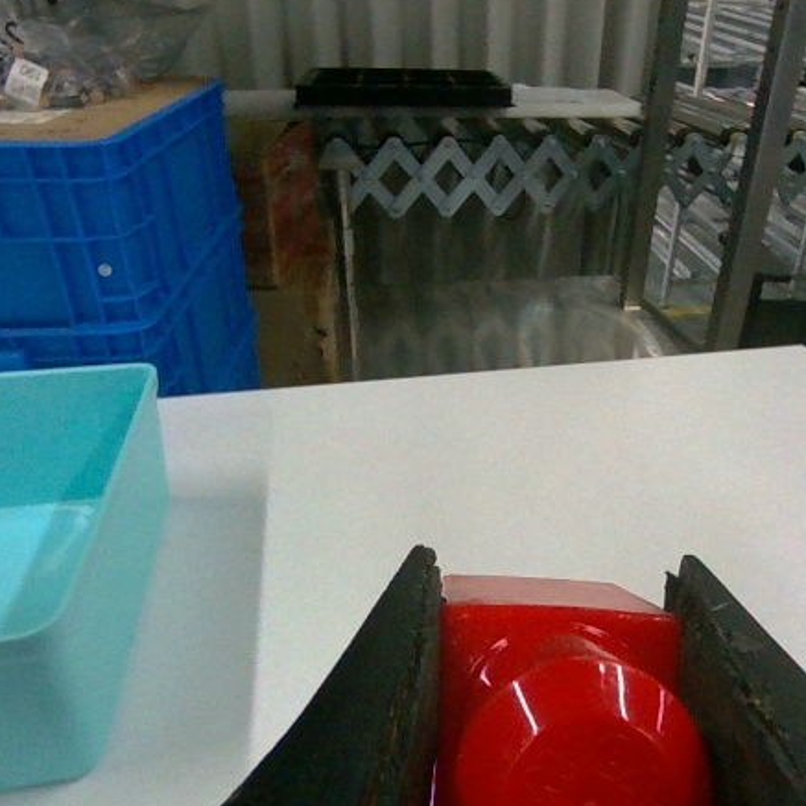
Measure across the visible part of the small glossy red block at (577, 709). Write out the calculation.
Actual span ≈ 2.6 cm
Endpoints: (439, 709), (685, 709)
Apparent span = 685 - 439 = 246 px
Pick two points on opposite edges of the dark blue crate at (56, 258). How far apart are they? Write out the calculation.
Actual span ≈ 15.6 cm
Endpoints: (39, 143), (67, 325)
Apparent span = √((67 - 39)² + (325 - 143)²) = 184 px
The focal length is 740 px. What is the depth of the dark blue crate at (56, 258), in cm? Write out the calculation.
Depth = focal length · actual span / apparent span = 740 · 15.6 / 184 = 62.7 cm
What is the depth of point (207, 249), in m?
0.840
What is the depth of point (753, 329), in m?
1.222
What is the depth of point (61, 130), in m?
0.689
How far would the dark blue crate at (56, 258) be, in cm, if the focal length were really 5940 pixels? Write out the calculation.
Depth = focal length · actual span / apparent span = 5940 · 15.6 / 184 = 503.6 cm
